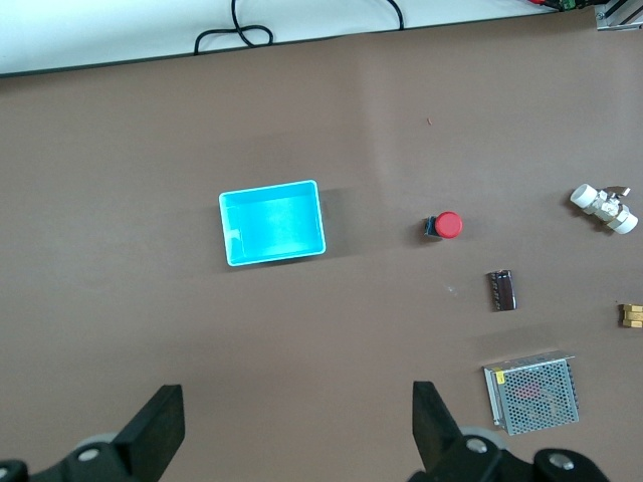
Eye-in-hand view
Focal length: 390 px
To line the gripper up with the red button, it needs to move 184 millimeters to the right.
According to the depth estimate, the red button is 553 millimeters from the camera.
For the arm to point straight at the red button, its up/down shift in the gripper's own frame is 59 millimeters up.
